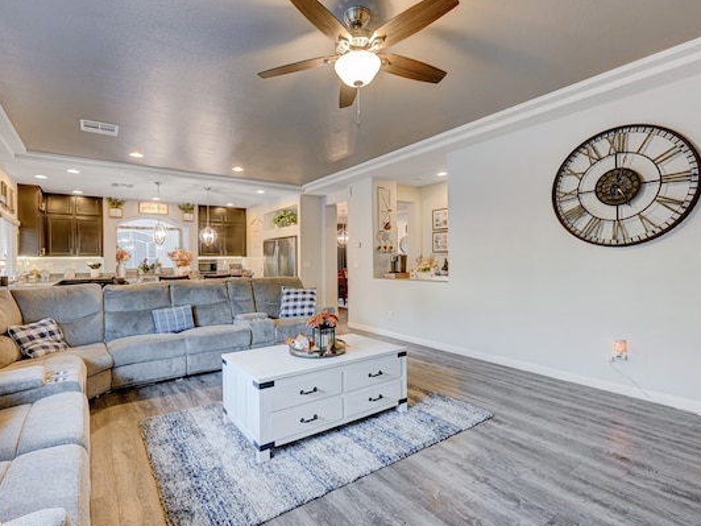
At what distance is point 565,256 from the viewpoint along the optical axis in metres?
3.68

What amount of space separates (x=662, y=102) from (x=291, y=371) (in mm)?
3581

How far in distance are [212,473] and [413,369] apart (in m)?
2.39

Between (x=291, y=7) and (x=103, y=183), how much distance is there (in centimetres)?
581

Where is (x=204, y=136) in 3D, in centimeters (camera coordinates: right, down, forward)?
(-168, -145, 404)

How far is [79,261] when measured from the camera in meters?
7.38

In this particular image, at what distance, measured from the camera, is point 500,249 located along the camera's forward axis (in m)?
4.20

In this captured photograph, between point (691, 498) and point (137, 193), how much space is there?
8403 mm

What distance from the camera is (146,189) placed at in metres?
6.76

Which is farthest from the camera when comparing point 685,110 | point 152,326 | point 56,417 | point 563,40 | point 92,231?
point 92,231

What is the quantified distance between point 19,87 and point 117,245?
5684 millimetres

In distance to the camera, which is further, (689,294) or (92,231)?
(92,231)

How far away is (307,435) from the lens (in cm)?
238

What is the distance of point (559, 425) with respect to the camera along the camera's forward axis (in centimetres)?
272

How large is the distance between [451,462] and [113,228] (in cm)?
817

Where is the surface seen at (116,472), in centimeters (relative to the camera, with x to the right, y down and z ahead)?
(-135, 121, 199)

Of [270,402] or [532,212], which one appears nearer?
[270,402]

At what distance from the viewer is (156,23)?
2112mm

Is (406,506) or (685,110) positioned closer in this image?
(406,506)

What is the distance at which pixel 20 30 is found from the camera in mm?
2107

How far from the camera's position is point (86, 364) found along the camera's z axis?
2.85m

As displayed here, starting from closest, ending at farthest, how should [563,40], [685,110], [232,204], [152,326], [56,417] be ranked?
[56,417], [563,40], [685,110], [152,326], [232,204]

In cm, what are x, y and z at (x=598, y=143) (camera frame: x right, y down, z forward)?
(221, -108, 341)
